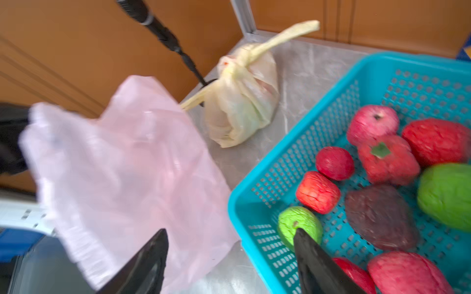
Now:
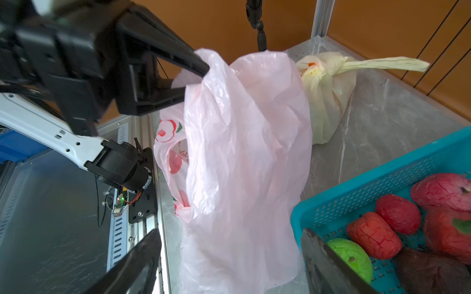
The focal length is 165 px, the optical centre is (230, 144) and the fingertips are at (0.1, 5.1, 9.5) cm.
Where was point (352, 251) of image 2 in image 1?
[295, 216]
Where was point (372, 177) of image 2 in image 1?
[289, 140]
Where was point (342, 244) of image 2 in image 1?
[287, 212]
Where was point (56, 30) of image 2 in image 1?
out of view
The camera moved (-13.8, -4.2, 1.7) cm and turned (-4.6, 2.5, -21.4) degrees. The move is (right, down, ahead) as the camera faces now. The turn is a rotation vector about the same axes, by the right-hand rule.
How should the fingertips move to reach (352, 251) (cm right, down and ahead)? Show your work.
Match in image 1: (295, 216)
Lens distortion: small
With the camera's turn undone = (295, 216) rotated by (4.6, -2.5, 21.4) degrees = (258, 217)
Parallax in x = 258 - 352 = -94 px
Pixels from centre = 258 - 230 = 28 px
Depth = (focal length * move right - pixels from centre * move ahead) / parallax = (165 * (-13.8) - 28 * 1.7) / (-94) = (-2277 - 47.6) / (-94) = -2324.6 / (-94) = 24.7 cm
Right of the camera ~ 18.2 cm
Down from the camera ~ 15.0 cm
From the fingertips = (right, down, depth) - fingertips = (18.2, 15.0, 24.7) - (0.1, 5.1, 9.5) = (18.1, 9.9, 15.2) cm
Between the fingers? no
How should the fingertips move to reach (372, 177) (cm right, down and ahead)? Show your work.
Match in image 1: (289, 140)
Lens distortion: small
With the camera's turn undone = (289, 140) rotated by (4.6, -2.5, 21.4) degrees = (281, 147)
Parallax in x = 281 - 372 = -91 px
Pixels from centre = 281 - 230 = 51 px
Depth = (focal length * move right - pixels from centre * move ahead) / parallax = (165 * (-13.8) - 51 * 1.7) / (-91) = (-2277 - 86.7) / (-91) = -2363.7 / (-91) = 26.0 cm
Right of the camera ~ 22.3 cm
Down from the camera ~ 4.9 cm
From the fingertips = (right, down, depth) - fingertips = (22.3, 4.9, 26.0) - (0.1, 5.1, 9.5) = (22.2, -0.2, 16.5) cm
Between the fingers? no
